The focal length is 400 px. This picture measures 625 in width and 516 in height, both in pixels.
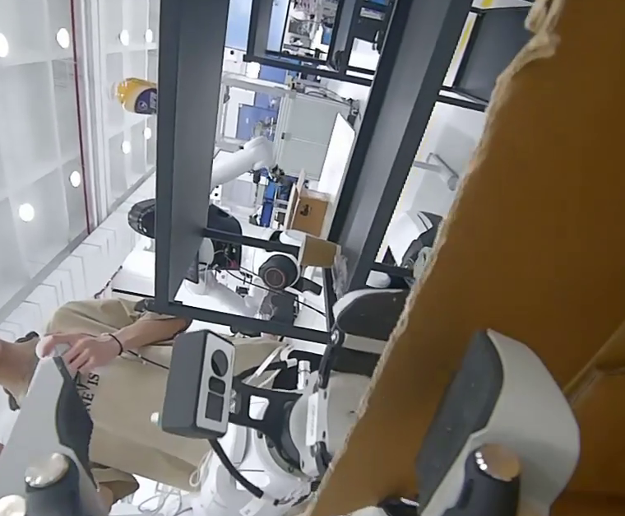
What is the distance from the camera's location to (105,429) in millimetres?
748

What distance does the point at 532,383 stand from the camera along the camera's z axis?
8.4cm

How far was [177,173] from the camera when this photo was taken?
61.6 centimetres

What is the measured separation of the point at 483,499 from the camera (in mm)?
66

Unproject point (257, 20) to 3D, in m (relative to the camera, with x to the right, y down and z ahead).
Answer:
(-0.179, -0.753, 1.347)

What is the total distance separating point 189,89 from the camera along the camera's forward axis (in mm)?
608

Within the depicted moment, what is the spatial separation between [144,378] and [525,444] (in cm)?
87.2

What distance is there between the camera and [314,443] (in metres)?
0.24

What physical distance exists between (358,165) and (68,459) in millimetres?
836

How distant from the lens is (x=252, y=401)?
0.31 m

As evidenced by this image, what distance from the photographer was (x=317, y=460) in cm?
24.6

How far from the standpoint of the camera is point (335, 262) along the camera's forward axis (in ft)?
2.70

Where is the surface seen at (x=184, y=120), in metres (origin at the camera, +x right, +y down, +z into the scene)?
(-0.192, -0.201, 0.607)

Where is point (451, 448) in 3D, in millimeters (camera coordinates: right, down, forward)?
(31, 43, 86)
